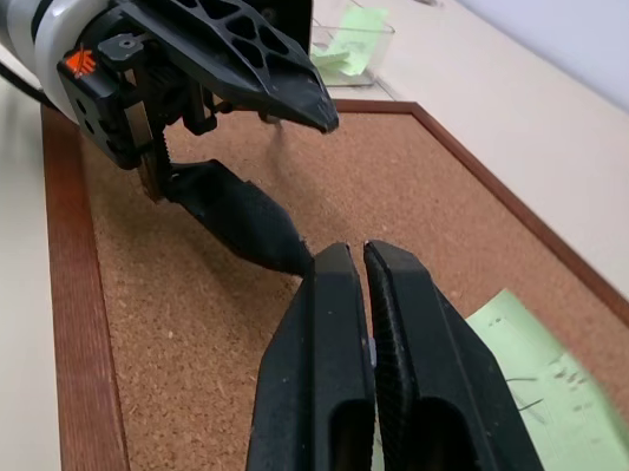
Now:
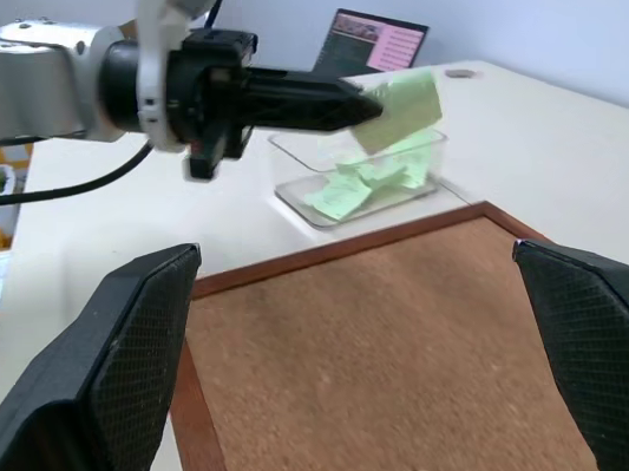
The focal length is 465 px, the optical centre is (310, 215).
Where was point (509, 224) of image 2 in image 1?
[432, 127]
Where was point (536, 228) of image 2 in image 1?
[453, 136]
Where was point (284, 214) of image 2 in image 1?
hidden
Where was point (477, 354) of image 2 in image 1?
[371, 215]
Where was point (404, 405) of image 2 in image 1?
hidden
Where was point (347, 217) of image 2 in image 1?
hidden
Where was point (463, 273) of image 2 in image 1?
[377, 152]
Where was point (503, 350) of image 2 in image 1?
[396, 217]
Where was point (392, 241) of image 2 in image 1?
hidden
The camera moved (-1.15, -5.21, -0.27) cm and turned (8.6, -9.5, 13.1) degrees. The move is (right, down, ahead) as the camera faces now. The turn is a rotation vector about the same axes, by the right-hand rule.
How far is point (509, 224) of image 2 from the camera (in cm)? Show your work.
Same point in image 1: (432, 127)
Lens distortion: small
With the camera's turn undone = (432, 127) rotated by (-8.6, 9.5, -13.1) degrees = (498, 159)
Shift in y = 159 - 224 = -65 px
Pixels from centre = 159 - 215 = -56 px
Depth = (focal length × move down - pixels from centre × move ahead) / shift = (465 × (-5.21) - (-56) × (-0.27)) / (-65) = (-2422.65 - 15.12) / (-65) = -2437.77 / (-65) = 37.5 cm
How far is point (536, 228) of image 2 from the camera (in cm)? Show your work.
Same point in image 1: (453, 136)
Lens distortion: small
With the camera's turn undone = (453, 136) rotated by (-8.6, 9.5, -13.1) degrees = (523, 163)
Shift in y = 163 - 228 = -65 px
Pixels from centre = 163 - 215 = -52 px
Depth = (focal length × move down - pixels from centre × move ahead) / shift = (465 × (-5.21) - (-52) × (-0.27)) / (-65) = (-2422.65 - 14.04) / (-65) = -2436.69 / (-65) = 37.5 cm
